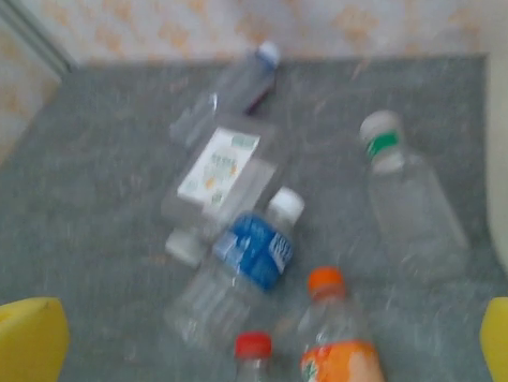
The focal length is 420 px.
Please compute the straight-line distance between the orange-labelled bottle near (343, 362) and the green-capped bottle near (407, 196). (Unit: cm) about 14.3cm
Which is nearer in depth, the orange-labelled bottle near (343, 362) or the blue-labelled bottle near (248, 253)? the orange-labelled bottle
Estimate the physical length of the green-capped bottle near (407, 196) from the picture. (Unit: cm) about 16.4cm
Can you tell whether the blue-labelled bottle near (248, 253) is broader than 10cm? no
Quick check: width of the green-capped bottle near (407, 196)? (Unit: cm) about 5.9cm
